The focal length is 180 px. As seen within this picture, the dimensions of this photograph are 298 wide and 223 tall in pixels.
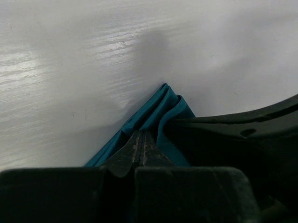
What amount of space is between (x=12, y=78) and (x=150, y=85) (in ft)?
0.334

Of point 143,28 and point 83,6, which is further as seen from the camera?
point 143,28

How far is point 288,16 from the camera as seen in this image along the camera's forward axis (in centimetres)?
21.4

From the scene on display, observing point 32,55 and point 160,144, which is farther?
point 160,144

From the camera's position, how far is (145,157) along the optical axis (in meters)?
0.085

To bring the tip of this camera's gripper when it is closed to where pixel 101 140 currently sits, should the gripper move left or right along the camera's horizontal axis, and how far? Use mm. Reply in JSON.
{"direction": "left", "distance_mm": 37}

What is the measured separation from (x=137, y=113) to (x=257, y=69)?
0.160m

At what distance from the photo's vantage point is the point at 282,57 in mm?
229

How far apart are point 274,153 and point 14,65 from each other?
0.163 m

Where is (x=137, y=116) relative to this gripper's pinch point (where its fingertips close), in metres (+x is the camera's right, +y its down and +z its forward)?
(-0.005, -0.014, 0.008)

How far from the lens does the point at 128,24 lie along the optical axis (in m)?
0.141

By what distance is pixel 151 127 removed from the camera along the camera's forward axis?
15.9 centimetres

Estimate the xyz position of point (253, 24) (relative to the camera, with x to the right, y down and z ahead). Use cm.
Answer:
(11.1, -9.7, 19.4)

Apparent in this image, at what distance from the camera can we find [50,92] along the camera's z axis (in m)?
0.132

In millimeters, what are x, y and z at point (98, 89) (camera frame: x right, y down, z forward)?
(-41, -20, 145)

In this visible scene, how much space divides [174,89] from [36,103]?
0.114 metres

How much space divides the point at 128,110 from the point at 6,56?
0.092m

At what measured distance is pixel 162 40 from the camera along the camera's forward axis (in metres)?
0.156

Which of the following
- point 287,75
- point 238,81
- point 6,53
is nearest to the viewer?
point 6,53

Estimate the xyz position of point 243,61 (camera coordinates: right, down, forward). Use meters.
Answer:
(0.104, -0.058, 0.202)

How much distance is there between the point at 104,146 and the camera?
10.5cm

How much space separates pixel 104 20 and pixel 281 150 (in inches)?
5.47

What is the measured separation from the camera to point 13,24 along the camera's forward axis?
113 mm

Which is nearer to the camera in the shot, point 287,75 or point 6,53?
point 6,53

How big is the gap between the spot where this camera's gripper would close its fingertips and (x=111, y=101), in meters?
0.038

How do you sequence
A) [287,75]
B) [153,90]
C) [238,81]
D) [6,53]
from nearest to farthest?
1. [6,53]
2. [153,90]
3. [238,81]
4. [287,75]

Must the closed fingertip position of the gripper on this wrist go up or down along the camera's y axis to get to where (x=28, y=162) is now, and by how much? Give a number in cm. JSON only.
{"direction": "down", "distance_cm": 2.1}
